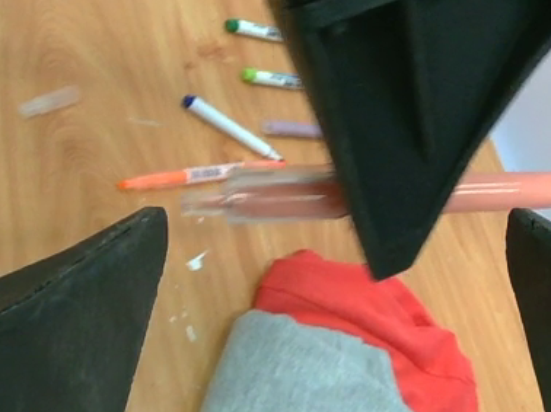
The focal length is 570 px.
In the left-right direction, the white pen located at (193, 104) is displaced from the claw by 9 centimeters to the left.
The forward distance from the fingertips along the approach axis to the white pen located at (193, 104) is 19 centimeters.
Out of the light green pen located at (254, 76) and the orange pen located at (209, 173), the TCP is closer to the orange pen.
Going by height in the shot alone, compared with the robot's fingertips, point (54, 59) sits higher.
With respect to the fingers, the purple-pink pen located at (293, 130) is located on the left.
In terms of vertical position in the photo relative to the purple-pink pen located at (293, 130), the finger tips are further down.
